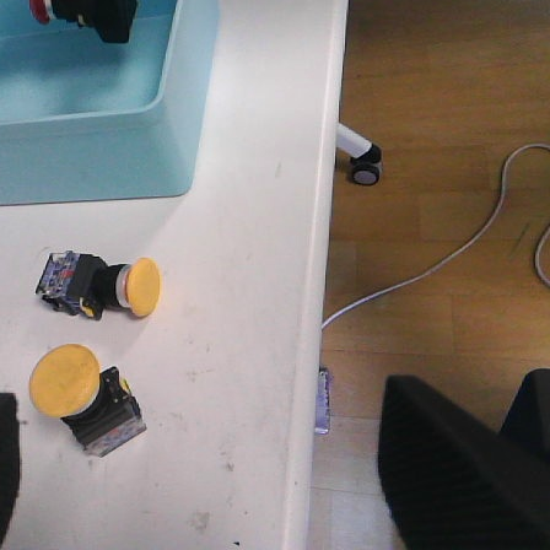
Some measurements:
- object width the yellow button at (x=64, y=378) (inches): 1.4
